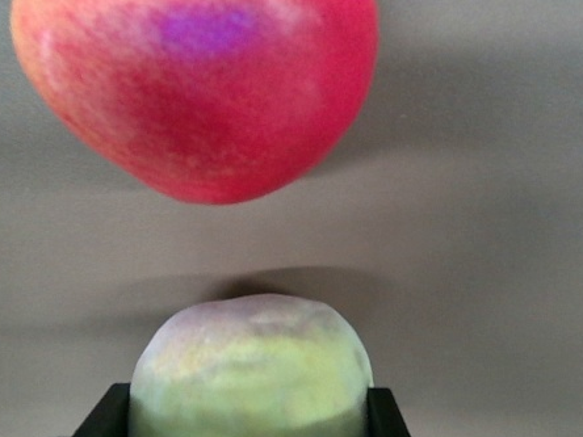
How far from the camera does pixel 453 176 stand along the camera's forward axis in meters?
0.17

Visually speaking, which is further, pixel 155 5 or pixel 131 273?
pixel 131 273

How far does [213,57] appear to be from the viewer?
8.5 cm

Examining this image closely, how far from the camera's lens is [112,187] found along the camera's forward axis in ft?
0.55

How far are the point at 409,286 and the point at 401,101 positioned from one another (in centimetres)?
6.6

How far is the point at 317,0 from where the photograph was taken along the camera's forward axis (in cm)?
8.7

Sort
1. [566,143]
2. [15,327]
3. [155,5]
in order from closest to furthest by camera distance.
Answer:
[155,5] < [566,143] < [15,327]

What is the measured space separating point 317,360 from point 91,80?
8.8 centimetres

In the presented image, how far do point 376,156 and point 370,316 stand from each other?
60 mm

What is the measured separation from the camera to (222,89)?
88 millimetres

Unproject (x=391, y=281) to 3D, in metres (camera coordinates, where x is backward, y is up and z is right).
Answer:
(-0.181, -0.022, 0.036)

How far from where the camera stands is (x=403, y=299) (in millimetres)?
184

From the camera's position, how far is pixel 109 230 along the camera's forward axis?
0.568 ft

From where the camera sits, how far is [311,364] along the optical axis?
0.13 meters

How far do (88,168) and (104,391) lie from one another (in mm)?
91

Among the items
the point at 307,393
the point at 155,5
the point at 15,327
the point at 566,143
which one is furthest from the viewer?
the point at 15,327

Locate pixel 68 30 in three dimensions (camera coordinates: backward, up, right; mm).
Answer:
(-85, 32, -38)

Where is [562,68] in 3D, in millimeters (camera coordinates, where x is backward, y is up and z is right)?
(-155, 46, 83)

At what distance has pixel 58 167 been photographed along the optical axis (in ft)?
0.54

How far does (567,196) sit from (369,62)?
0.10 metres

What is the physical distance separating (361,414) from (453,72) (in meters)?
0.10

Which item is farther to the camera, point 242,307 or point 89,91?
point 242,307

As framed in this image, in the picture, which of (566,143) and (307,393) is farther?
(566,143)
